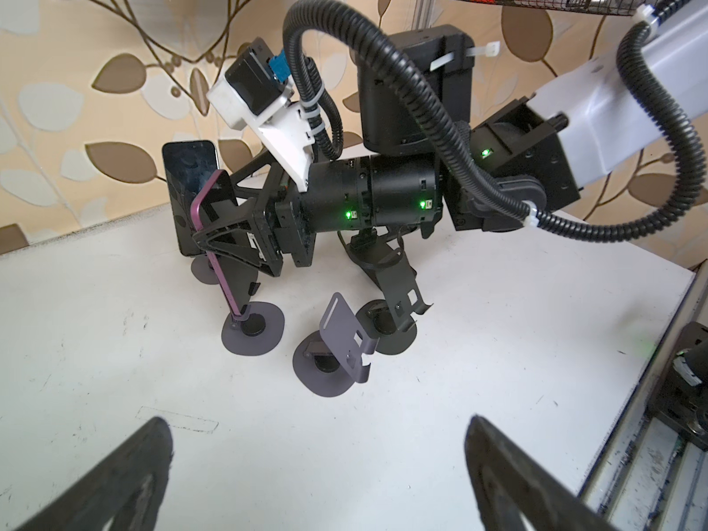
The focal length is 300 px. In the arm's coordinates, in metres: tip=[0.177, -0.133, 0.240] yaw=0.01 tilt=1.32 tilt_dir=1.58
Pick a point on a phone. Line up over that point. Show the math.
Phone: at (189, 157)
Where the gripper would land: below the image
Offset right in the image ≈ -0.174 m
Offset up in the image ≈ 0.362 m
Image right, in the arm's axes = (cos(yaw), sin(yaw)) = (cos(0.01), sin(0.01)) = (1.000, 0.010)
Image up, in the arm's axes = (-sin(yaw), cos(yaw)) = (-0.010, 1.000)
Move = offset right * image right + offset up * image up = -0.174 * (1.000, 0.010) + 0.362 * (-0.010, 1.000) = (-0.178, 0.360) m
Goal = tip + move = (0.177, -0.133) + (-0.178, 0.360) = (-0.001, 0.227) m
Distance to move = sqrt((-0.178)^2 + 0.360^2) = 0.402 m
Already lined up (within 0.02 m)? 0.402 >= 0.02, so no
